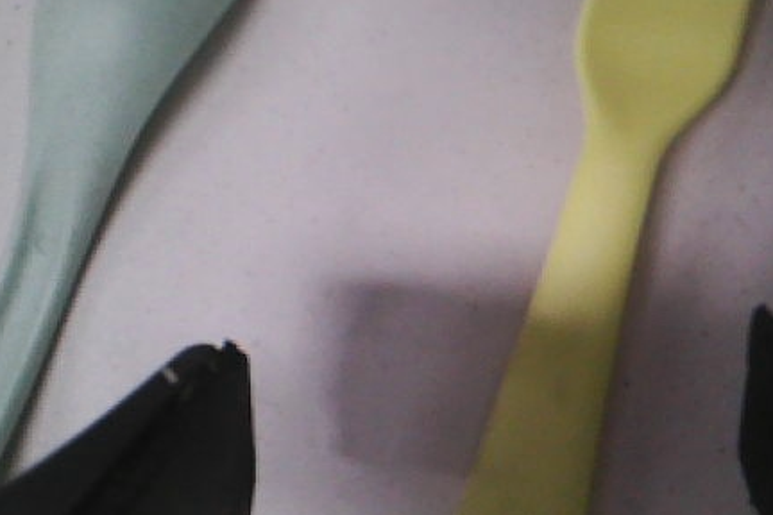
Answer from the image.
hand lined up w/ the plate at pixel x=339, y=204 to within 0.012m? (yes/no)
no

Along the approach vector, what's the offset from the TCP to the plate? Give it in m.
0.045m

